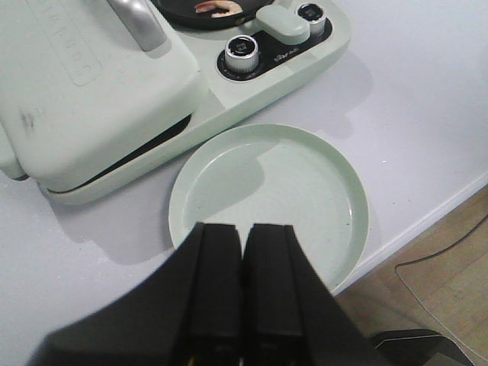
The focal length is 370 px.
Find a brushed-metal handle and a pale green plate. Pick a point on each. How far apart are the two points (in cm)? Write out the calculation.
Brushed-metal handle: at (134, 13), depth: about 28.7 cm
Pale green plate: at (258, 173), depth: about 37.9 cm
Gap across the image: about 15.8 cm
Depth gap = 37.9 - 28.7 = 9.2 cm
Distance = sqrt(gap across the image^2 + depth gap^2) = sqrt(15.8^2 + 9.2^2) = 18.3 cm
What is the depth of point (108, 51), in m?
0.314
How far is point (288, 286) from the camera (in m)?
0.084
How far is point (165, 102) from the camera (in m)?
0.299
